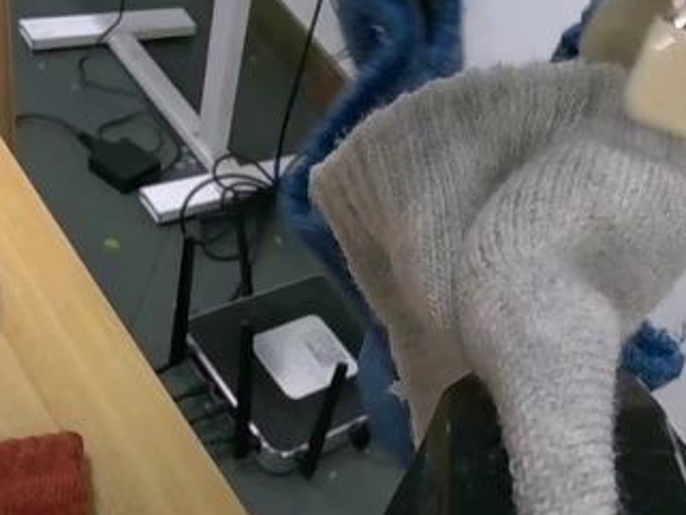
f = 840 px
[request] What's the extra depth of the spot at pixel 242,13 beyond the light grey sock near 516,246?
[a] 22.6 in [b] 45.5 in
[reply] [b] 45.5 in
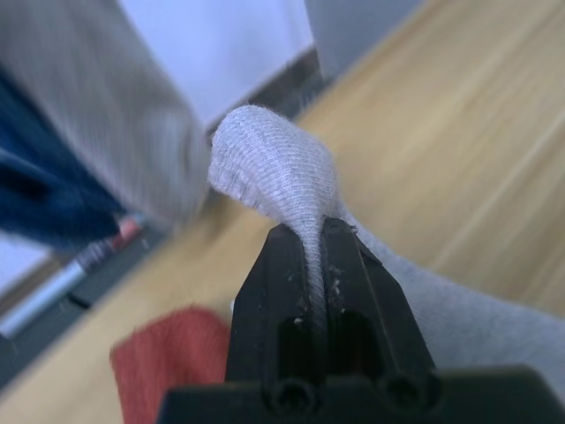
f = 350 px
[request] What's the extra depth of the table near 459,115 beyond the grey sock near 274,172?
[a] 3.7 in [b] 7.4 in [c] 1.8 in
[reply] [a] 3.7 in
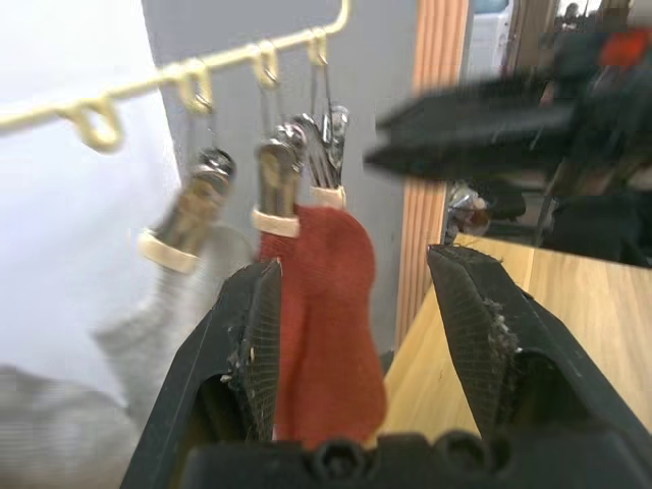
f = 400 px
[request] What's the extra depth of the spot at pixel 396,381 beyond the spot at pixel 265,357?
[a] 10.7 in [b] 5.9 in [c] 35.9 in [d] 19.6 in
[reply] [a] 10.7 in
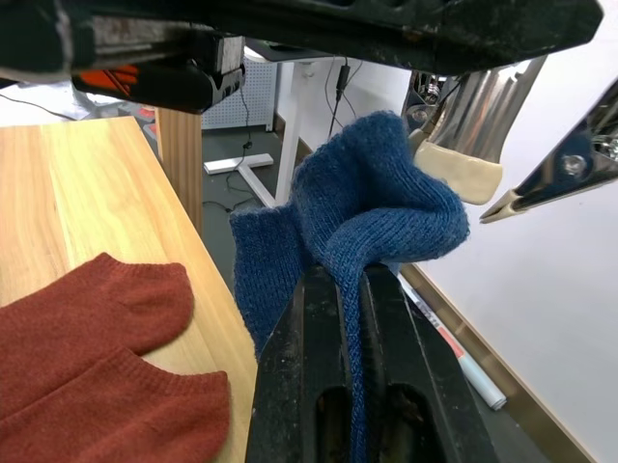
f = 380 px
[request] What's the extra depth of the spot at pixel 45,250 beyond the spot at pixel 445,210?
[a] 8.6 in [b] 4.2 in
[reply] [a] 8.6 in
